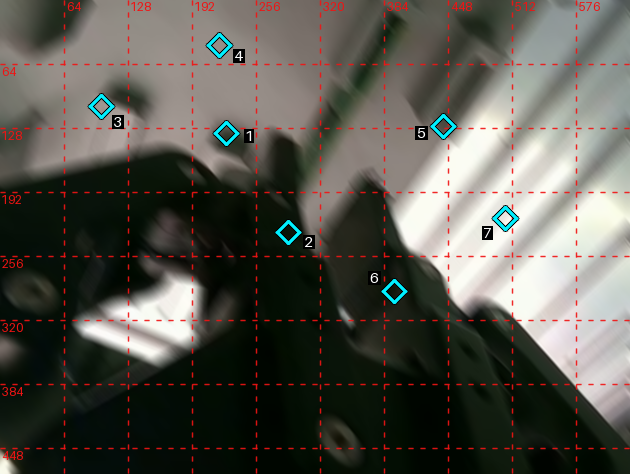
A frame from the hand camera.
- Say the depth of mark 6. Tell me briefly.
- The distance between the lens and mark 6 is 0.120 metres.
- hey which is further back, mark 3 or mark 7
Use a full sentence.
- Of mark 3 and mark 7, the more distant from the viewpoint is mark 7.
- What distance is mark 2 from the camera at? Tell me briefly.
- The image puts mark 2 at a depth of 0.106 metres.
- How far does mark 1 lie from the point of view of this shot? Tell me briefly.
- The depth of mark 1 is 0.221 metres.
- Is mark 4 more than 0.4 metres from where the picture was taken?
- no
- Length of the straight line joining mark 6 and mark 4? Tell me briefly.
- Going straight from mark 6 to mark 4 covers 0.130 metres.
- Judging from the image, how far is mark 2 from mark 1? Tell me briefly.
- Mark 2 and mark 1 are 0.127 metres apart.
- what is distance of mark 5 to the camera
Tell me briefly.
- The range from the camera to mark 5 is 0.200 metres.
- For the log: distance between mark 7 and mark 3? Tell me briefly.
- Mark 7 and mark 3 sit about 0.188 metres from each other.
